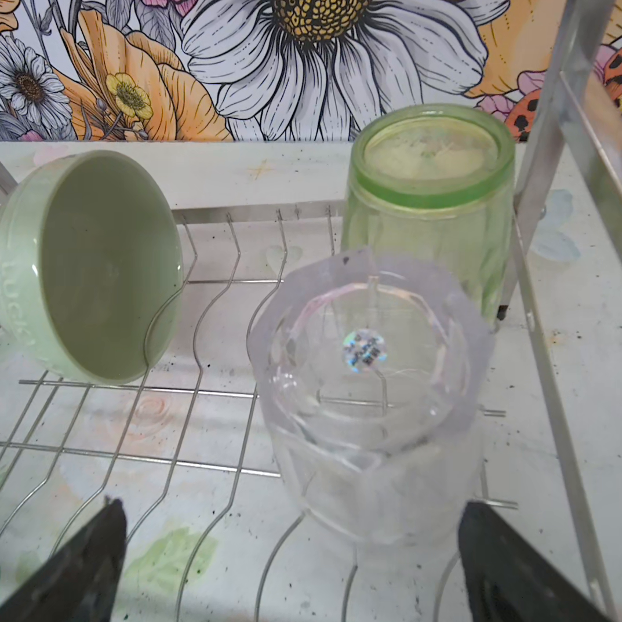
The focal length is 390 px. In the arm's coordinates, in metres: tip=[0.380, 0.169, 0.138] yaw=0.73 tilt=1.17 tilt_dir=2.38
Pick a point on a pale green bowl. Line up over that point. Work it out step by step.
Pale green bowl: at (113, 282)
Going straight down, the gripper lands at: (338, 588)
Gap right in the image ~ -0.121 m
Gap up in the image ~ 0.143 m
Image right, in the arm's axes = (cos(yaw), sin(yaw)) = (cos(0.73), sin(0.73)) = (0.745, 0.667)
Image up, in the arm's axes = (-sin(yaw), cos(yaw)) = (-0.667, 0.745)
Move = gap right * image right + gap up * image up = -0.121 * (0.745, 0.667) + 0.143 * (-0.667, 0.745) = (-0.186, 0.026) m
New position = tip + move = (0.380, 0.169) + (-0.186, 0.026) = (0.194, 0.195) m
Length of the move = sqrt((-0.186)**2 + 0.026**2) = 0.188 m
Lined up to begin with (within 0.02 m)? 0.188 >= 0.02, so no
